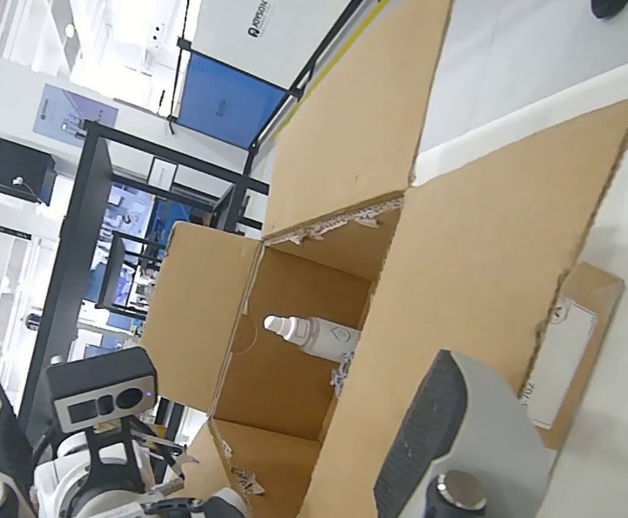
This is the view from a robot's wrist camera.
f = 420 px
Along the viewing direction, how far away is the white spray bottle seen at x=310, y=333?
429 millimeters
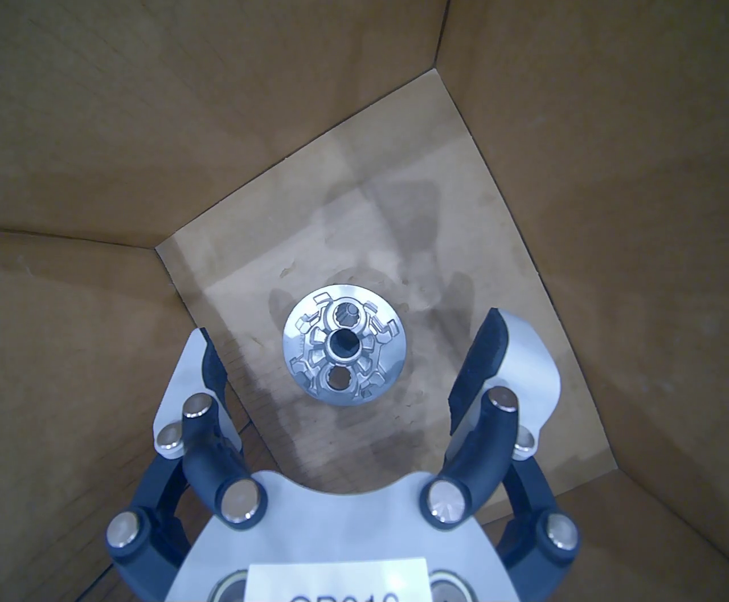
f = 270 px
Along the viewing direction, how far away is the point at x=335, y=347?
103 millimeters
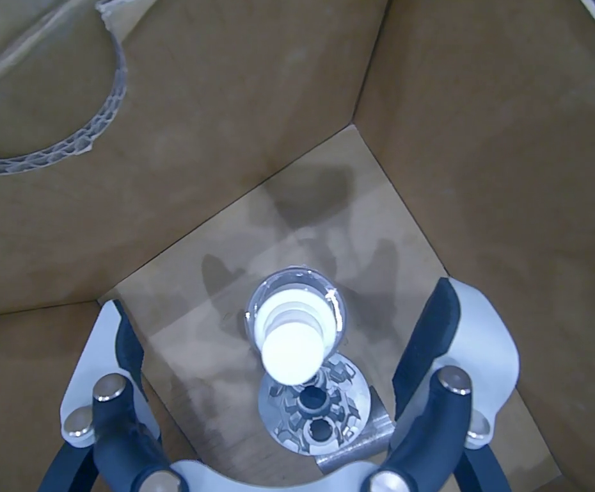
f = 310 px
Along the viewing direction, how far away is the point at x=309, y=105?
150 millimeters
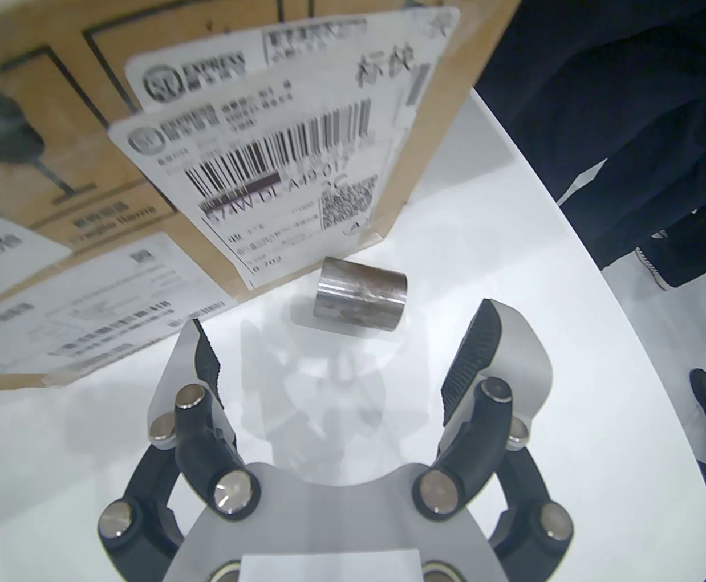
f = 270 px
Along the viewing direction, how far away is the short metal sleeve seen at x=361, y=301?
149 millimeters
